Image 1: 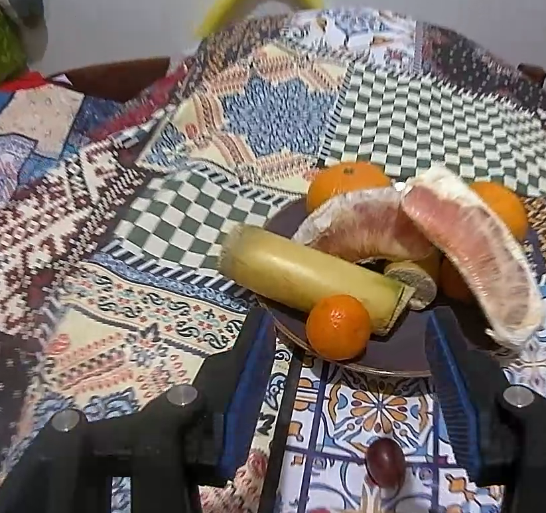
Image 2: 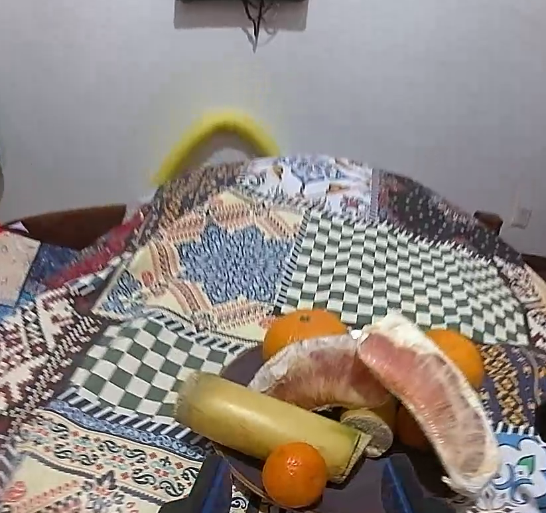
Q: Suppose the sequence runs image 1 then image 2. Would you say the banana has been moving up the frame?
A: No.
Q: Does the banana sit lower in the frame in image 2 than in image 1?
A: Yes.
